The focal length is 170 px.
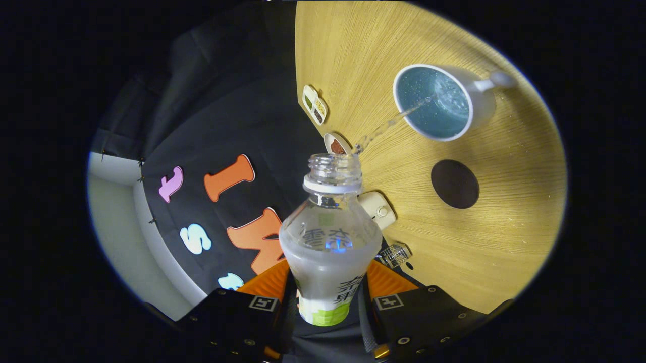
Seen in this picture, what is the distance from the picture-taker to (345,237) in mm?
83

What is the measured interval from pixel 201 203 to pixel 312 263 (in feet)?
3.071

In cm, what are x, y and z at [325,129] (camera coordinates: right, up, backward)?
(-0.6, 28.2, -65.8)

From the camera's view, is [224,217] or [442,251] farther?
[224,217]

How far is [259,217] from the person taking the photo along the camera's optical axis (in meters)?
0.731

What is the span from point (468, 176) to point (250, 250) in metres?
0.890

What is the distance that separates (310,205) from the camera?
94 millimetres

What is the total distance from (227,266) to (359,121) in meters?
1.003

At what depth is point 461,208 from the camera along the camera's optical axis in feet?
0.801

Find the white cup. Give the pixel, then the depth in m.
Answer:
[439, 101], 0.144 m

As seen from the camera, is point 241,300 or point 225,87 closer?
point 241,300

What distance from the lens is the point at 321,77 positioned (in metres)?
0.393

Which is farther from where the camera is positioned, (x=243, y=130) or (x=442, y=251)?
(x=243, y=130)

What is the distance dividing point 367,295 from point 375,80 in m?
0.365

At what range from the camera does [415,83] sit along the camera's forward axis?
0.396ft

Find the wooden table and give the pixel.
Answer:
(504,242)

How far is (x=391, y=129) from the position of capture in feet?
1.036

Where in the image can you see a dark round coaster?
(454, 184)

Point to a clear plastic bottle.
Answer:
[329, 237]

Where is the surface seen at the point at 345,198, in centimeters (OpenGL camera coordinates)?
(1.0, -0.6, -8.8)

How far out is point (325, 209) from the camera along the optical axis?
0.089m
